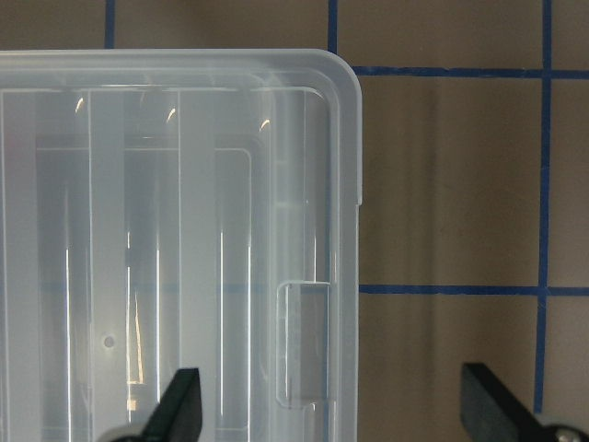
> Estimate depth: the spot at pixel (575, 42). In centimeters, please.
46.9 cm.
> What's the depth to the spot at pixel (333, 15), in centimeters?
Maybe 46.5 cm.
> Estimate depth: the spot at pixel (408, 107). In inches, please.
18.5 in or so.
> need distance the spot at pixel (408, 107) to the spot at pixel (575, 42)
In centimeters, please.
About 19.9 cm apart.
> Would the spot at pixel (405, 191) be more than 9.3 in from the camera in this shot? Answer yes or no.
Yes
